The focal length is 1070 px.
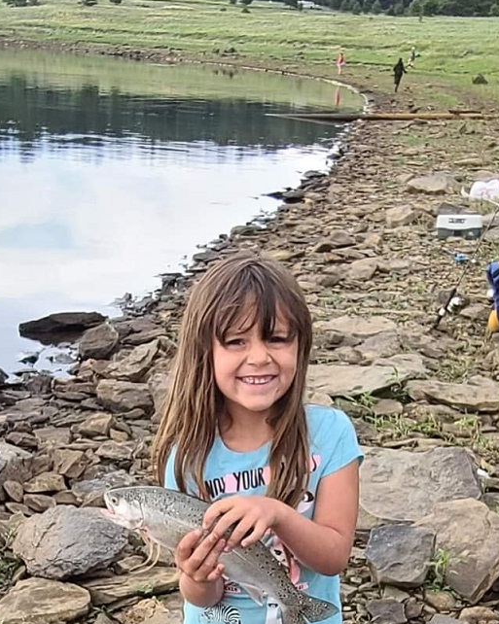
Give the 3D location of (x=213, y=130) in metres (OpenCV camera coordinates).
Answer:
(-1.07, -5.38, 31.82)

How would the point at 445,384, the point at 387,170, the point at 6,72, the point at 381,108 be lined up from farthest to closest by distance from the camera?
1. the point at 6,72
2. the point at 381,108
3. the point at 387,170
4. the point at 445,384

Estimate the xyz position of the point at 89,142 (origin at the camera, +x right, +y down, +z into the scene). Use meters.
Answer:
(-4.15, -4.42, 27.92)

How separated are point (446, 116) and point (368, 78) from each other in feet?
71.5

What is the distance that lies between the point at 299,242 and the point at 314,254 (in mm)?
1412

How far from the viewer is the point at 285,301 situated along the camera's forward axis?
8.29 feet

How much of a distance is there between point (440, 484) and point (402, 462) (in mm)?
329

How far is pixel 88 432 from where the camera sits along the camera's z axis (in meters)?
7.43

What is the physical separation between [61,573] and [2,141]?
2366 cm

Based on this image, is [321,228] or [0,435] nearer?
[0,435]

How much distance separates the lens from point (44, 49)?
238 ft

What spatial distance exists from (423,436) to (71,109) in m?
30.7

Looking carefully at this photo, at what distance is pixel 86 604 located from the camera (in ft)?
15.1

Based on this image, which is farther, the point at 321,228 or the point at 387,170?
the point at 387,170

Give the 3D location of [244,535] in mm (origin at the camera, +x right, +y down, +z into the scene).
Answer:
(-10, 469, 2247)

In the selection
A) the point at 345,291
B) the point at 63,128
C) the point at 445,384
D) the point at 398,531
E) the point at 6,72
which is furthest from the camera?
the point at 6,72

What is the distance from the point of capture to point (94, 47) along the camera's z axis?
7252cm

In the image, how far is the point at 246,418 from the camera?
264cm

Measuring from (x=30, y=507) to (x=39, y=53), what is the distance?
65.0 m

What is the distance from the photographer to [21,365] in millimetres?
10675

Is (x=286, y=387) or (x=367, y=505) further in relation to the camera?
(x=367, y=505)

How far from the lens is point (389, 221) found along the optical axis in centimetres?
1553

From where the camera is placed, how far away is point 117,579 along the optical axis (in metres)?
4.79
